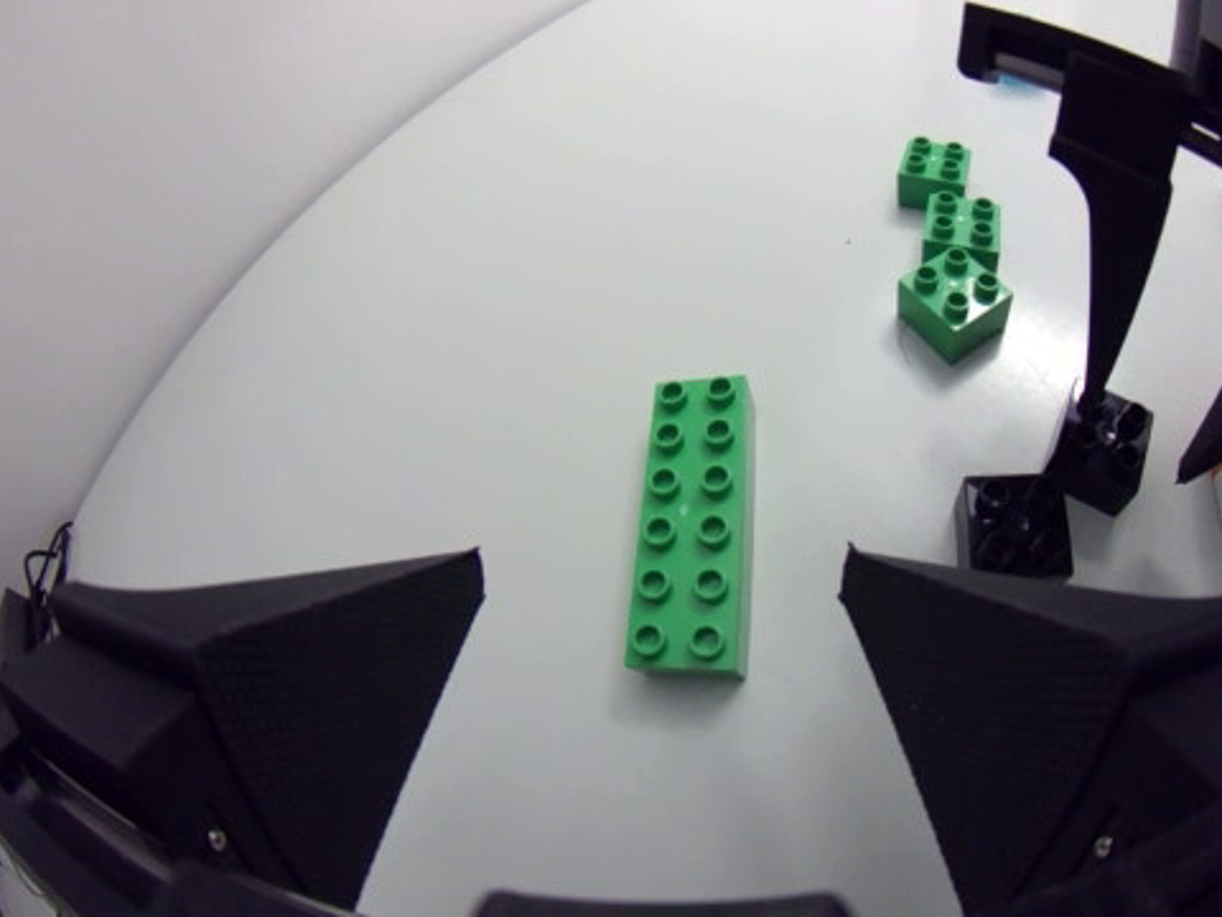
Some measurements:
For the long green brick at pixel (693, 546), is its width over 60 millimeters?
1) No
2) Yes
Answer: 1) No
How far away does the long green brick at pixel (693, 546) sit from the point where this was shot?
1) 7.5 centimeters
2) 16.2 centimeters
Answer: 2) 16.2 centimeters
